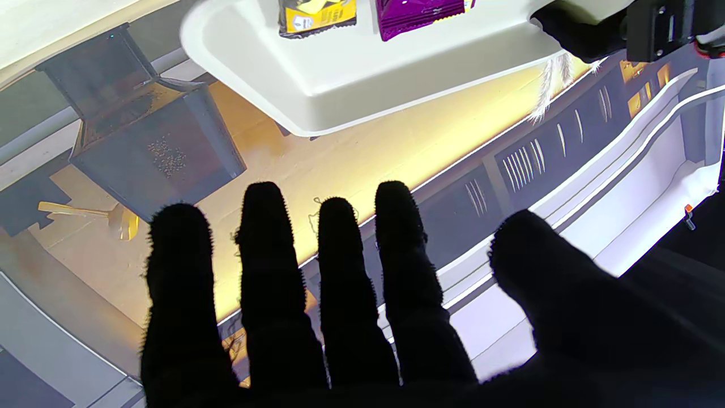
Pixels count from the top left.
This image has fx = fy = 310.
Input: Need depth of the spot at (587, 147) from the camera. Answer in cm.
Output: 77 cm
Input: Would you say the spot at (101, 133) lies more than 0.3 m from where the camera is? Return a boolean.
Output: true
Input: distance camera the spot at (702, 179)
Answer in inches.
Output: 41 in
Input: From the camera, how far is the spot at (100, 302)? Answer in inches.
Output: 19 in
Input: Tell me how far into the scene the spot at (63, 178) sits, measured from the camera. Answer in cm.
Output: 42 cm
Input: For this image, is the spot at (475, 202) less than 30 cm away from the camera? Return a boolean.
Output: false
